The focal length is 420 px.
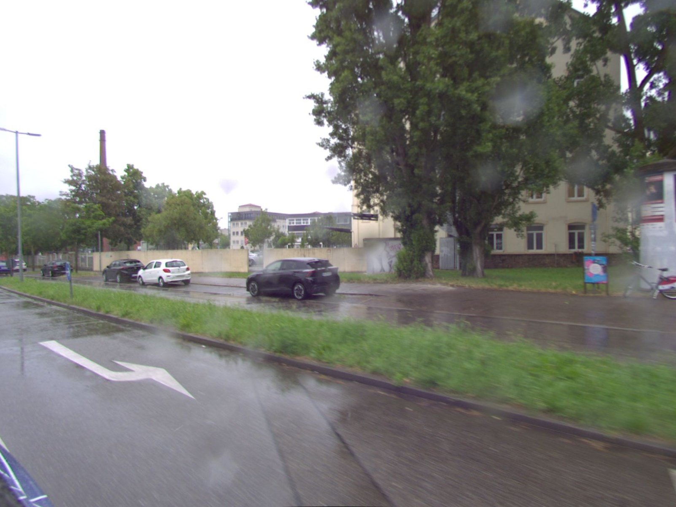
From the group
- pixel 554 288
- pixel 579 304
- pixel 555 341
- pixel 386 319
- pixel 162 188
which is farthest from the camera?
pixel 162 188

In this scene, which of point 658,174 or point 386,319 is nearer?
point 658,174

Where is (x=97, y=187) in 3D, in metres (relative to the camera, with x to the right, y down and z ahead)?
(-28.02, -7.44, 49.13)

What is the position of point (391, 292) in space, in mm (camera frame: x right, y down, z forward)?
(2067, 1468, 16353)

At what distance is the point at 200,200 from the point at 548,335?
60.2 m

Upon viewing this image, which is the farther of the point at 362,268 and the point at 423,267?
the point at 362,268

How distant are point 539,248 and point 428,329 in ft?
58.8

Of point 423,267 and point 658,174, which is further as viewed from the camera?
point 423,267

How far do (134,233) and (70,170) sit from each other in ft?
35.0

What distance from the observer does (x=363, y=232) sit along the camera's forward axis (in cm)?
5984

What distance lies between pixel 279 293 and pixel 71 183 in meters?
44.1

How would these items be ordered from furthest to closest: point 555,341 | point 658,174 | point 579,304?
point 555,341 → point 658,174 → point 579,304

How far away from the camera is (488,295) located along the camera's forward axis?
14671 millimetres

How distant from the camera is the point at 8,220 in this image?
52775 mm

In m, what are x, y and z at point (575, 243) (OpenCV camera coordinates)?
(17.83, -0.70, 31.64)

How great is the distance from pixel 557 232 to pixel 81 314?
30983 mm

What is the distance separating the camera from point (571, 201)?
31350 mm

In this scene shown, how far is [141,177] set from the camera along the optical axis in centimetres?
5917

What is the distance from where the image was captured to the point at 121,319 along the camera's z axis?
9.93 m

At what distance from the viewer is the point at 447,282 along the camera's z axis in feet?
57.2

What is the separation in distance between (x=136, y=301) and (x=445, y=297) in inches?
391

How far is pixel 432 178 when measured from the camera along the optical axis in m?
18.1

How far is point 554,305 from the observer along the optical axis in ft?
39.2
